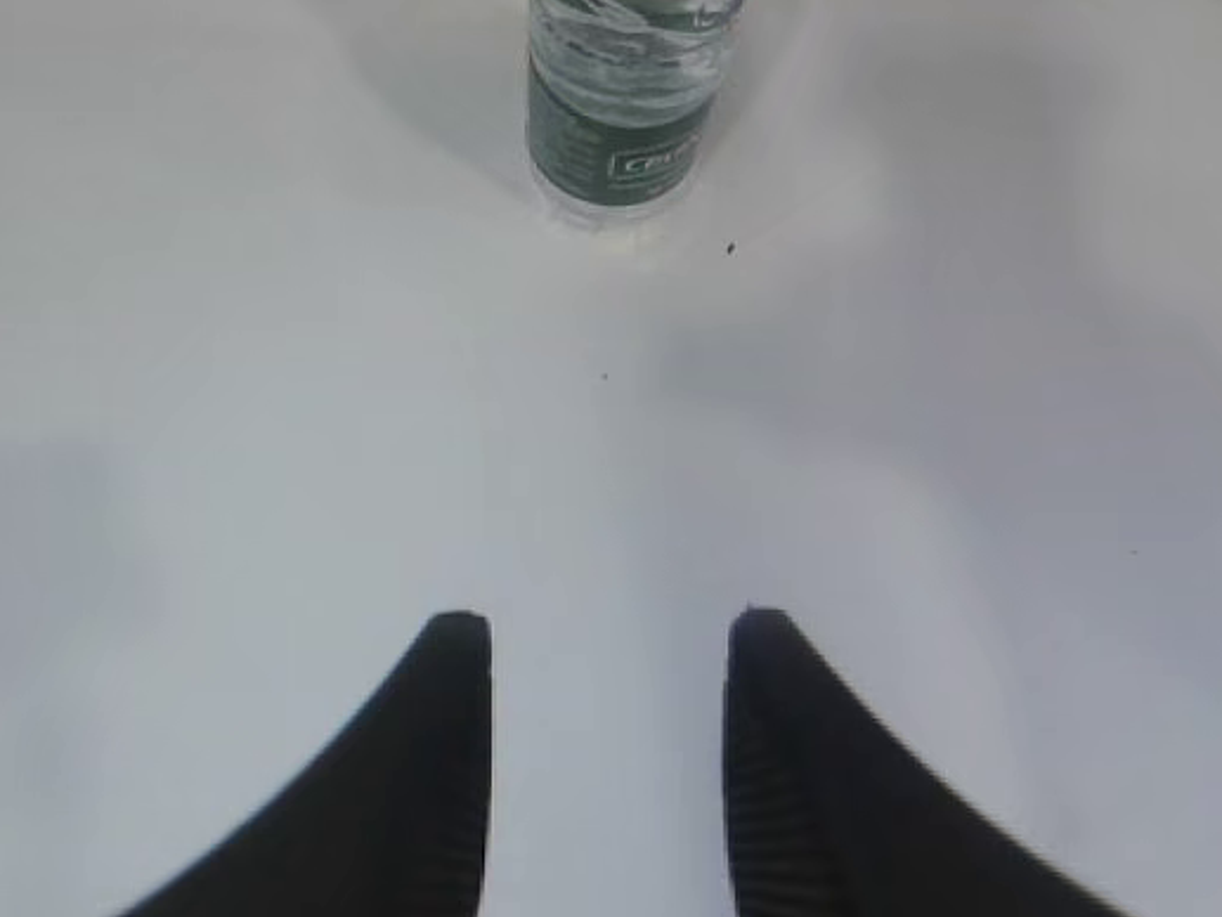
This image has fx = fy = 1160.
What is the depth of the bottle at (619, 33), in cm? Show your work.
Real size ≈ 5.7 cm
Opposite edges: (527, 32), (733, 36)
Size in the image = √((733 - 527)² + (36 - 32)²) = 206 px
Distance = focal length × real size / size in the image = 1160 × 5.7 / 206 = 32.1 cm
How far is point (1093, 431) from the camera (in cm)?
40.4
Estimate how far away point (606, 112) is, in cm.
33.3
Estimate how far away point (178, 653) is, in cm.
36.7
